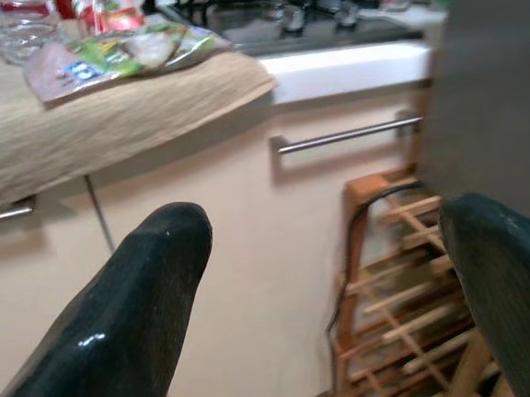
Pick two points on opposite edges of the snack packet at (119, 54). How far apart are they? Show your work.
Actual size ~ 16.7 cm
Endpoints: (26, 79), (209, 31)
Size in the image = sqrt((209 - 26)**2 + (79 - 31)**2) = 189 px
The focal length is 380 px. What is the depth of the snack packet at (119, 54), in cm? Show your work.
Depth = focal length * actual size / size in the image = 380 * 16.7 / 189 = 33.6 cm
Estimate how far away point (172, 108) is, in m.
0.327
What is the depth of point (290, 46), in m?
0.423
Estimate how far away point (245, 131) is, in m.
0.395
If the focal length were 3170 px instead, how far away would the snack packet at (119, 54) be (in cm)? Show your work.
Depth = focal length * actual size / size in the image = 3170 * 16.7 / 189 = 280.1 cm
